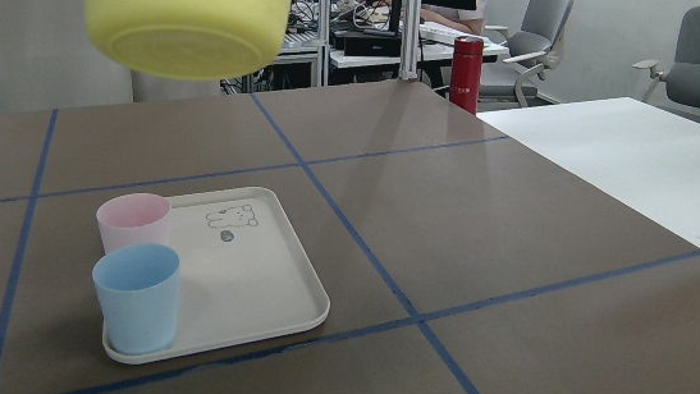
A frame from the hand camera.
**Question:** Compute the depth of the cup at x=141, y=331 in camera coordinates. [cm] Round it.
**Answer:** 53 cm

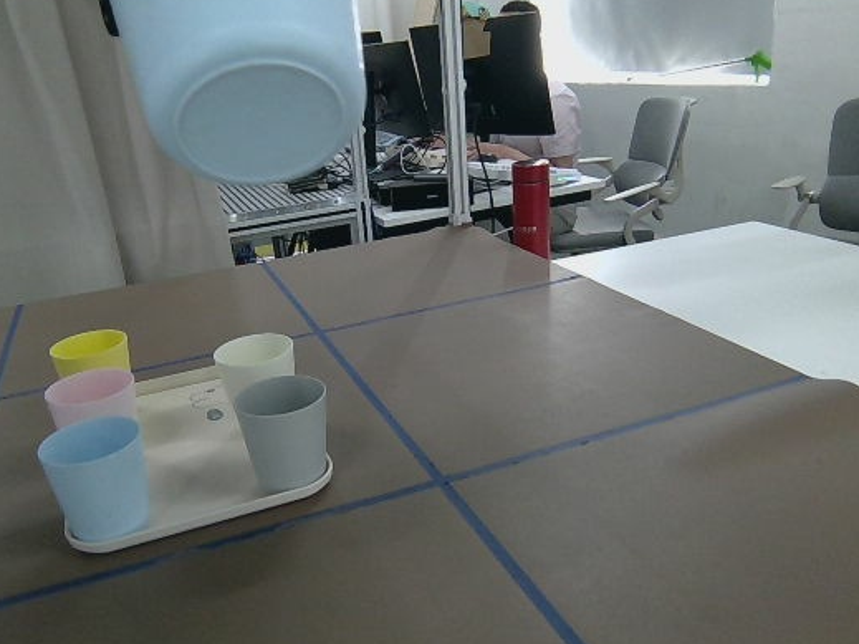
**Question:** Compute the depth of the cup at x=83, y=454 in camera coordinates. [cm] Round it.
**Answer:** 62 cm

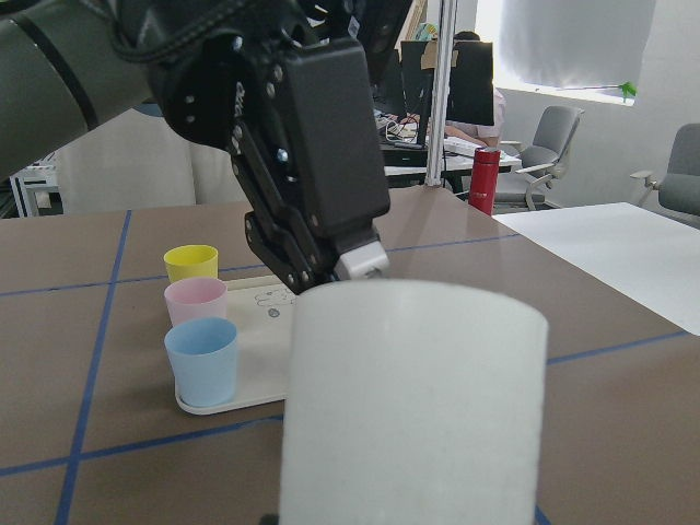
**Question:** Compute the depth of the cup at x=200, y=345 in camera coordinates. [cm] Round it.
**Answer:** 58 cm

